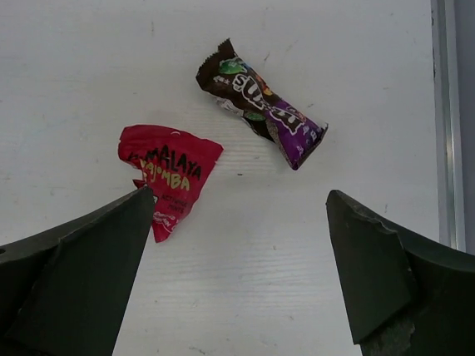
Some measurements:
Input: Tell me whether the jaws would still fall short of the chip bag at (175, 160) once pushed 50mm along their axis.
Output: Yes
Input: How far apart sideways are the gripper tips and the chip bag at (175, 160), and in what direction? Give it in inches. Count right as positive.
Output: -2.3
